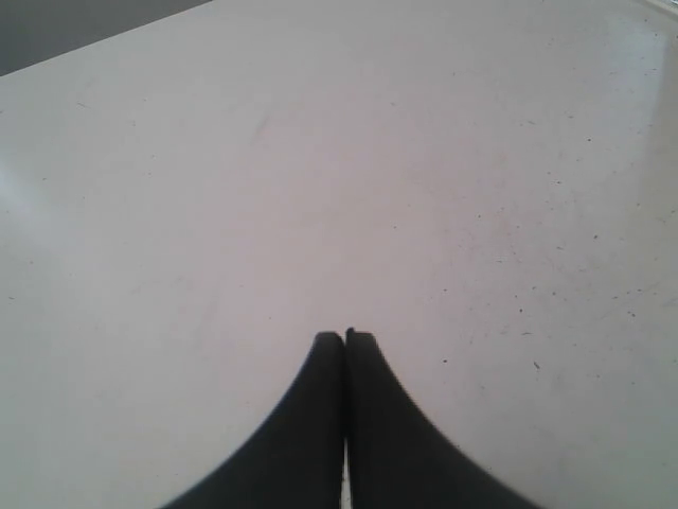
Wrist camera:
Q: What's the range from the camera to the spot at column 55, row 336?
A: It's about 319 millimeters away.
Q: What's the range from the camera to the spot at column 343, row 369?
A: It's about 96 millimeters away.
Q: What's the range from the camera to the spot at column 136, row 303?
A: It's about 322 millimeters away.
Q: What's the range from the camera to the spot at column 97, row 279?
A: It's about 346 millimeters away.
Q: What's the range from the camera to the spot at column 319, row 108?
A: It's about 429 millimeters away.
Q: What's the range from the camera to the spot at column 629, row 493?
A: It's about 198 millimeters away.
